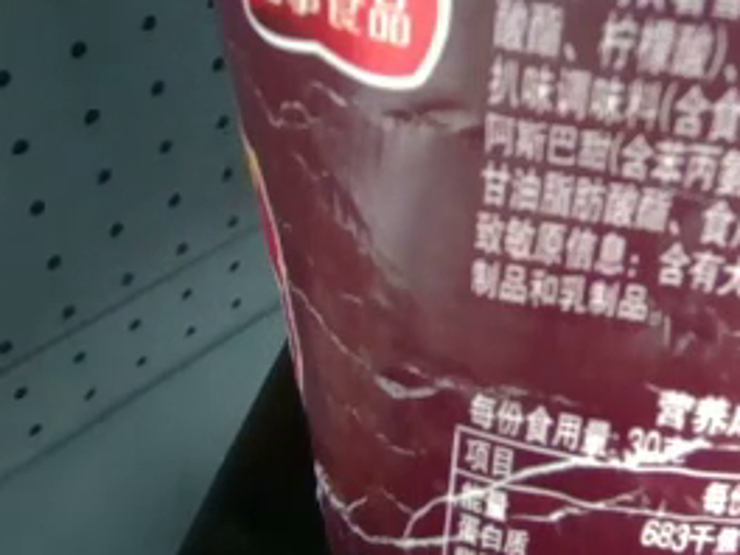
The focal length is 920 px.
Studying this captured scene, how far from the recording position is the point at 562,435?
58 mm

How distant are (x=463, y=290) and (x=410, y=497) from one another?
1.9 cm

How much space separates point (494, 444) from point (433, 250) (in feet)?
0.049

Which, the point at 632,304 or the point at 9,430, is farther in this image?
the point at 9,430

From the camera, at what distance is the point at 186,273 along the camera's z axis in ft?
1.169

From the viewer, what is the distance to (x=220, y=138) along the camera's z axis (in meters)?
0.329

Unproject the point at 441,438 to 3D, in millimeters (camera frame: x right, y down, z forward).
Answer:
(5, 11, 62)

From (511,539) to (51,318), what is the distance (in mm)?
282

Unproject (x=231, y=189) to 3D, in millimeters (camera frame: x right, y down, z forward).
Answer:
(-51, -33, 349)

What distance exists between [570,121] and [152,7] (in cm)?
25.4

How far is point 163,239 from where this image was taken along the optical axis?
1.110 ft

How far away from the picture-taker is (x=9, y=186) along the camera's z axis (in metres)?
0.280

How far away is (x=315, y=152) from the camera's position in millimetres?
56

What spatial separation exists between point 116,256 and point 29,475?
9.3 cm

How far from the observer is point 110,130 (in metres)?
0.295

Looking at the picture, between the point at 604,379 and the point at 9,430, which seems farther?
the point at 9,430

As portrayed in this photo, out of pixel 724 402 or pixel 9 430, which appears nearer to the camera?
pixel 724 402

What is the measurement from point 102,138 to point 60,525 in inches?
5.70

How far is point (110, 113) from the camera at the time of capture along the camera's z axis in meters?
0.291

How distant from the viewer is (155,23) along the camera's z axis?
0.285m

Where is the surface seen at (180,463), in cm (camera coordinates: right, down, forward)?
(-7.3, 7.4, 36.5)
